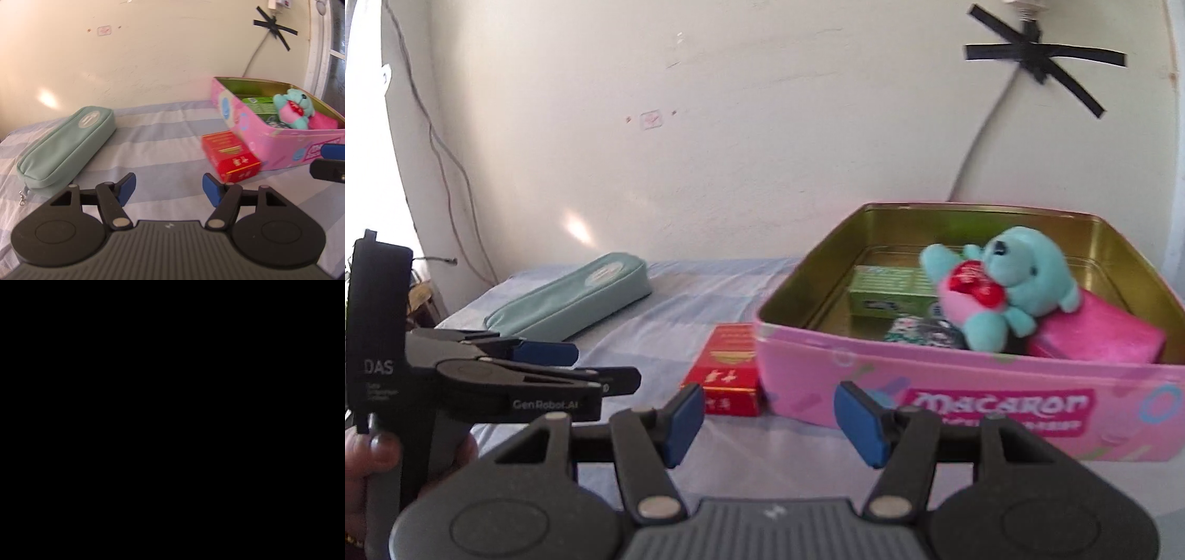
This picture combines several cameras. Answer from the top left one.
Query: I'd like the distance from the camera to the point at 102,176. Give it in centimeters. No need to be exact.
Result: 20
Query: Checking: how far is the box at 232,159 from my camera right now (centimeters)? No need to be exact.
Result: 19
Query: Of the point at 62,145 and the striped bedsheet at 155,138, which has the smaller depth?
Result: point at 62,145
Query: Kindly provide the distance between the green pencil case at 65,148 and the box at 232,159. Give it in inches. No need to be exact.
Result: 9
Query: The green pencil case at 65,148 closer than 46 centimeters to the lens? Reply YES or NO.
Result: YES
